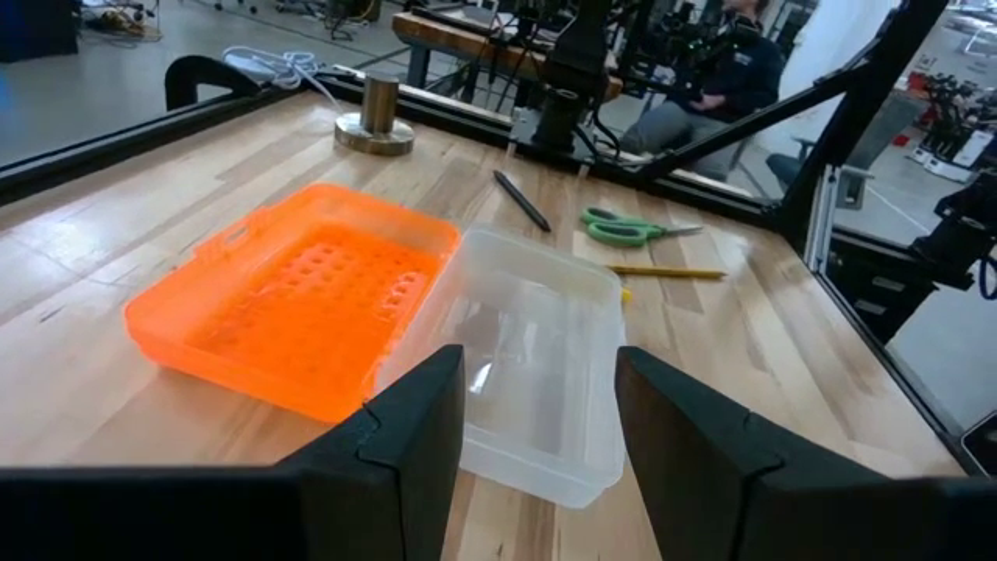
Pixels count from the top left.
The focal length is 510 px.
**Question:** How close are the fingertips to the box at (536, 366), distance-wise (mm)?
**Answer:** The Euclidean distance from the gripper fingertips to the box at (536, 366) is 245 mm.

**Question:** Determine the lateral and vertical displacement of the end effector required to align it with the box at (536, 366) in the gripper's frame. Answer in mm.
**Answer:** The sideways and vertical offset from the gripper's axis to the box at (536, 366) is 13 mm to the right and 118 mm down.

